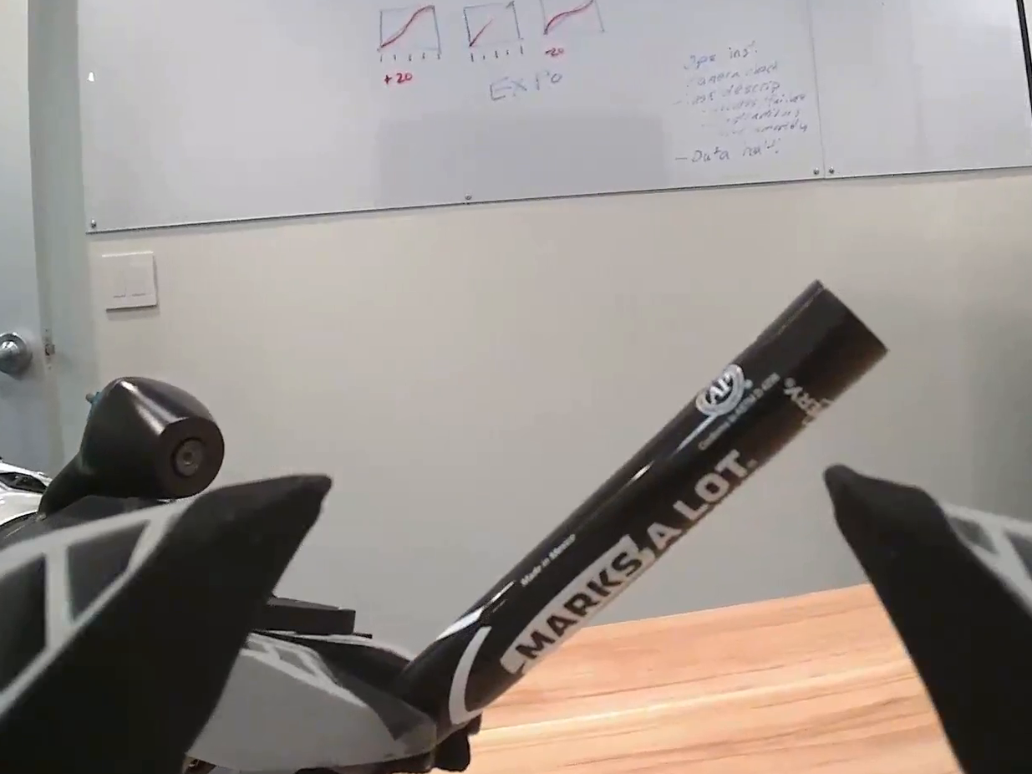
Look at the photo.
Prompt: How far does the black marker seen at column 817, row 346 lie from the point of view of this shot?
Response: 14.4 cm.

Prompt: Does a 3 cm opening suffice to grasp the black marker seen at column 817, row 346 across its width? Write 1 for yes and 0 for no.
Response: 1

